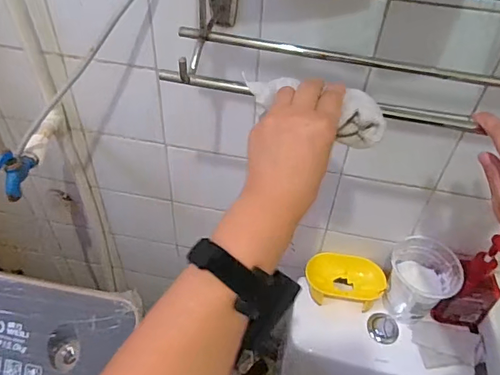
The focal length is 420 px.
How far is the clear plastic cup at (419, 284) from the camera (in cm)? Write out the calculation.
Endpoints: (420, 235), (420, 319)
Real size ≈ 15.6 cm
Size in pixels = 319 - 235 = 84 px
Distance = focal length · real size / size in pixels = 420 · 15.6 / 84 = 78.0 cm
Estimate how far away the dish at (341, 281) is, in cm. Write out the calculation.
Endpoints: (304, 275), (387, 287)
Real size ≈ 16.5 cm
Size in pixels = √((387 - 304)² + (287 - 275)²) = 84 px
Distance = focal length · real size / size in pixels = 420 · 16.5 / 84 = 82.5 cm
